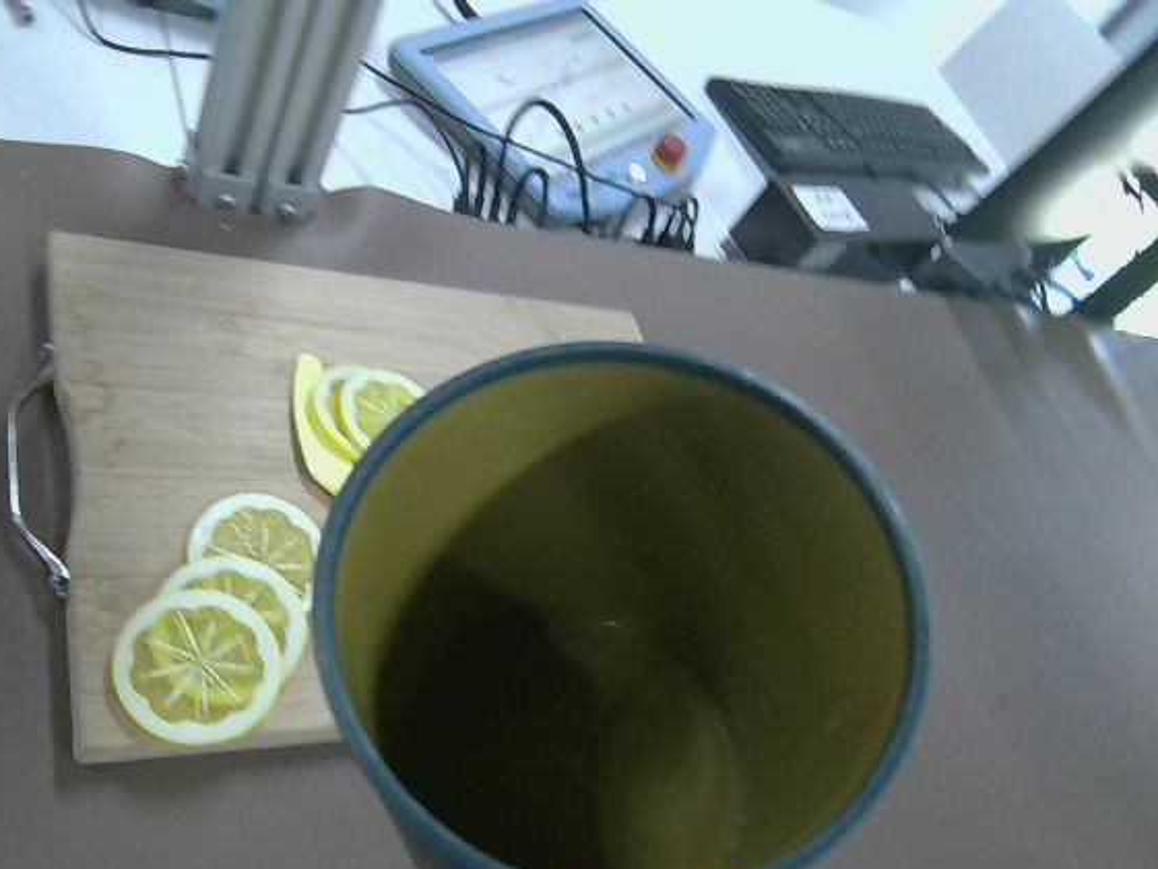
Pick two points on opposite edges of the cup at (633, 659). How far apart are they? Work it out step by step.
True span ≈ 7.9 cm
Endpoints: (410, 407), (810, 860)
Apparent span = sqrt((810 - 410)^2 + (860 - 407)^2) = 604 px
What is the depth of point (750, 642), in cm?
17.8
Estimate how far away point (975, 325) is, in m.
0.845
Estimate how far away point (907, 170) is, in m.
1.155
